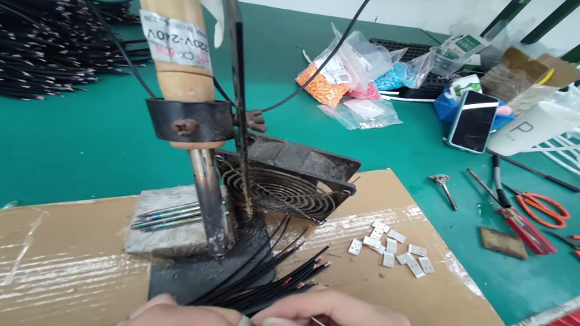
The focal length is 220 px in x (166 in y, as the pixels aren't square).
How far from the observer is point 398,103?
48.8cm

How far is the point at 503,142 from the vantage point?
15.13 inches

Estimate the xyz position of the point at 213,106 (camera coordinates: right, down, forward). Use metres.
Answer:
(-0.031, -0.030, 0.095)

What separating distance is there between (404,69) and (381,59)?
0.103 m

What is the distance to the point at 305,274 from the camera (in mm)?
197

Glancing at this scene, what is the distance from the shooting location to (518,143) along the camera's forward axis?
366 millimetres

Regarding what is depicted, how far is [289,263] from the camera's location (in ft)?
0.714

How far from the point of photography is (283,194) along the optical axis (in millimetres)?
206

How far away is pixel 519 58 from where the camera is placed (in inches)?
17.50

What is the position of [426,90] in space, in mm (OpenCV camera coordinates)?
(321, -223, 493)

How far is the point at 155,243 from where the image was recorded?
17.6cm

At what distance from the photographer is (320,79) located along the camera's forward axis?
42.1 cm

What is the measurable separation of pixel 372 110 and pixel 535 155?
39.0 centimetres

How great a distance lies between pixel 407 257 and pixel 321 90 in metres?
0.396

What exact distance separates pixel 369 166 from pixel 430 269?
196 mm

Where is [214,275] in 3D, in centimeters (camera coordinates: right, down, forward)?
(-7.2, 14.4, 20.4)
